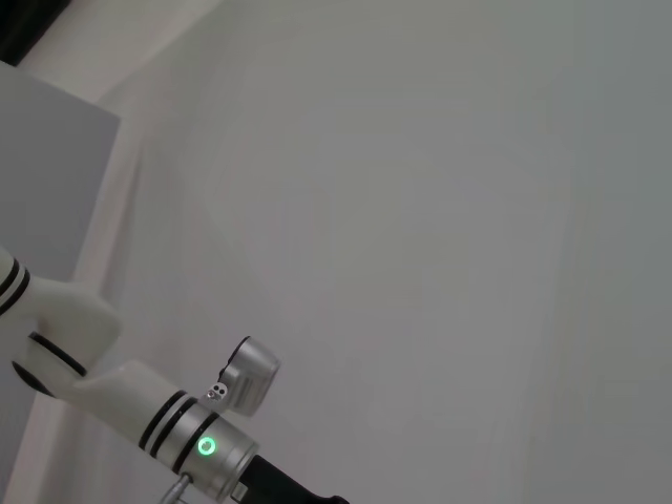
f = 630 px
depth from camera for the spot at (149, 352)
Give it in millimetres. A rough figure will do. Answer in JSON.
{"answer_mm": 1172}

How far apart, point to point, are the spot at (229, 175) and the spot at (572, 386)? Give it in millimetres. A rough figure will do. Answer in JSON.
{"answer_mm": 746}

Of the two, the spot at (476, 176) and the spot at (572, 386), which is closest to the camera? Answer in JSON.
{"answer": "spot at (572, 386)"}

